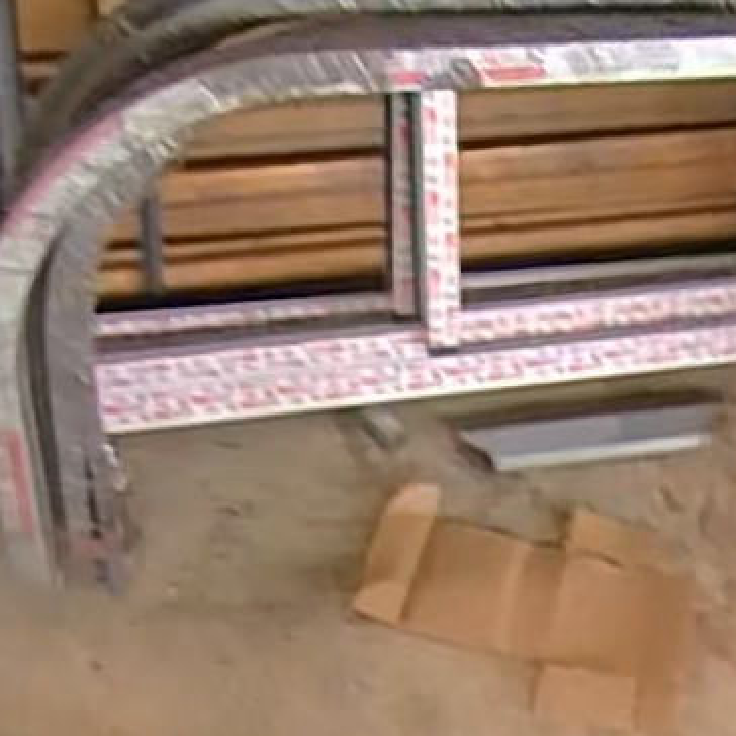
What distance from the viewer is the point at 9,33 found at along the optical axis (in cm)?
214.9

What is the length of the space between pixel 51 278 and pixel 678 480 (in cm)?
92.4

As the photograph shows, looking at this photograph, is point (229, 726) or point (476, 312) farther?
point (476, 312)

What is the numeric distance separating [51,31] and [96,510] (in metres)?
0.934

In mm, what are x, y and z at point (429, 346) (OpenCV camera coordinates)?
(91, -31, 1865)

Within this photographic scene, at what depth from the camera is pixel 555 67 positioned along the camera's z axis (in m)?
1.347

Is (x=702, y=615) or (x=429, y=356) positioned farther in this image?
(x=429, y=356)

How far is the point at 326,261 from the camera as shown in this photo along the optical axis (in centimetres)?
208.6

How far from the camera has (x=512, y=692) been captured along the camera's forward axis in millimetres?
1623

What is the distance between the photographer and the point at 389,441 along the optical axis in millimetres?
1916

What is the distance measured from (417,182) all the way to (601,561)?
1.897 ft

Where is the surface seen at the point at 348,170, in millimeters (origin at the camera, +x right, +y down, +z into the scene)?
(-30, -322, 2103)

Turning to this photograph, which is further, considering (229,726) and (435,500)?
(435,500)

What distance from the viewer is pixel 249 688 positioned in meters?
1.622

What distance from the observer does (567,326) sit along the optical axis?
1.919 metres

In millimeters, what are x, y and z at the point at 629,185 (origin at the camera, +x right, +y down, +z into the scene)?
(449, -314, 2160)

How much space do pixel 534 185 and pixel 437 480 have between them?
0.577m

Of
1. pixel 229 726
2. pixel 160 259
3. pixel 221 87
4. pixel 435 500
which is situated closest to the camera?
pixel 221 87

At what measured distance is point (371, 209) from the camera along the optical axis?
82.29 inches

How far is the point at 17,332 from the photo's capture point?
1.432 metres

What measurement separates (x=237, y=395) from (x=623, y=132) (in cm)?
83.4

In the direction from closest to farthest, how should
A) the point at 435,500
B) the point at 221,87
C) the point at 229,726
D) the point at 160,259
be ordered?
the point at 221,87, the point at 229,726, the point at 435,500, the point at 160,259

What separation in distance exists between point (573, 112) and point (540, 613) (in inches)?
36.40
